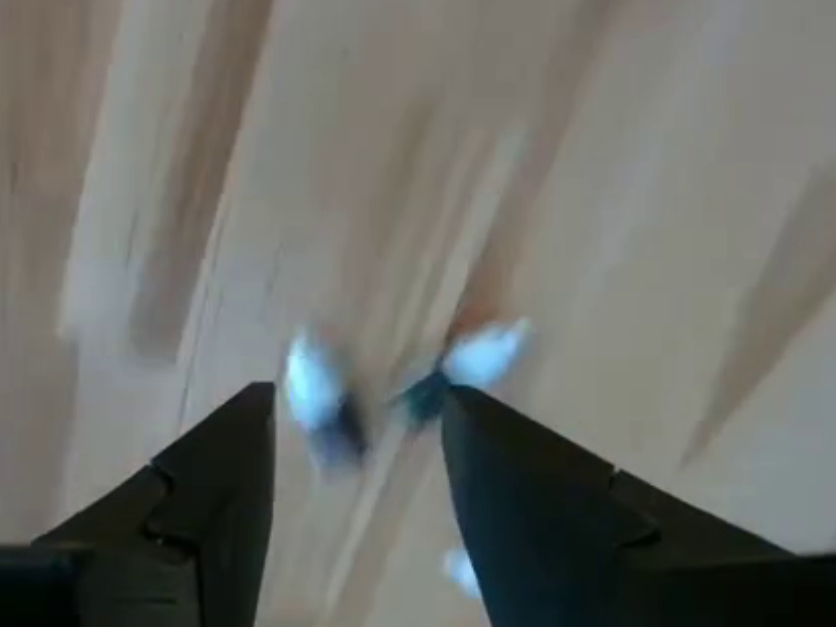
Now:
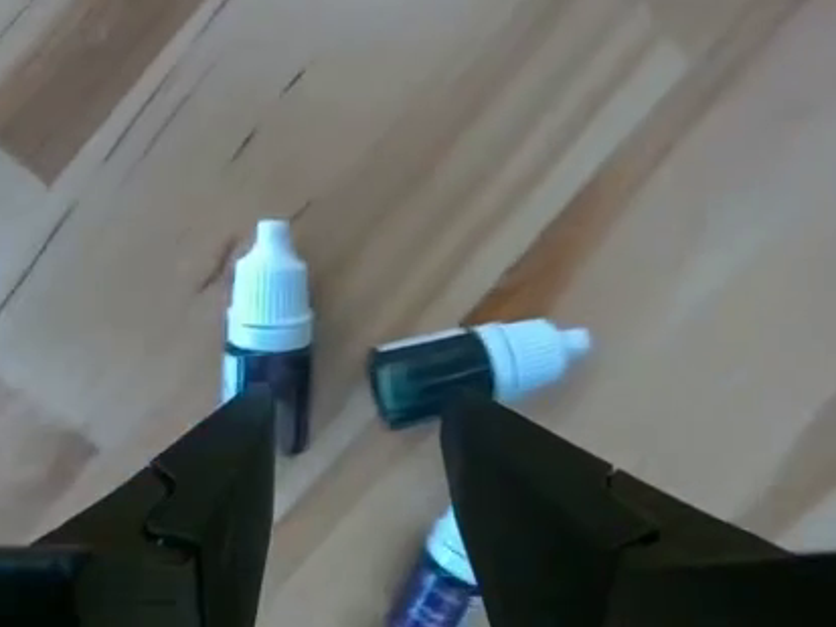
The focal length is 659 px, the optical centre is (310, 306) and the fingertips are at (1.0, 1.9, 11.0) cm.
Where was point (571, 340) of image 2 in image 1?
[520, 328]
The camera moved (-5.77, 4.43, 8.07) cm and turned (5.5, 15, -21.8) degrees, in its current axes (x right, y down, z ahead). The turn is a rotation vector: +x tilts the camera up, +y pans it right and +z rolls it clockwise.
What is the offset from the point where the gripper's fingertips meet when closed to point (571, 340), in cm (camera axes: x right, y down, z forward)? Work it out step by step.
Same point in image 1: (520, 328)
Lens distortion: small
With the camera's turn undone = (520, 328) rotated by (-5.5, -15, 21.8) degrees = (312, 431)
Disparity in x = 312 - 571 = -259 px
Pixels from centre = 312 - 310 = 2 px
Depth = (focal length × move right - pixels from centre × move ahead) / disparity = (659 × (-5.77) - 2 × 8.07) / (-259) = (-3802.43 - 16.14) / (-259) = -3818.57 / (-259) = 14.7 cm
Right of the camera = (x - centre x) × depth / focal length = (571 - 310) × 14.7 / 659 = 5.8 cm
Down from the camera = (y - centre y) × depth / focal length = (340 - 306) × 14.7 / 659 = 0.8 cm
From the fingertips = (right, down, depth) - fingertips = (5.8, 0.8, 14.7) - (1.0, 1.9, 11.0) = (4.8, -1.1, 3.7) cm
Is that point where the fingertips would close? no
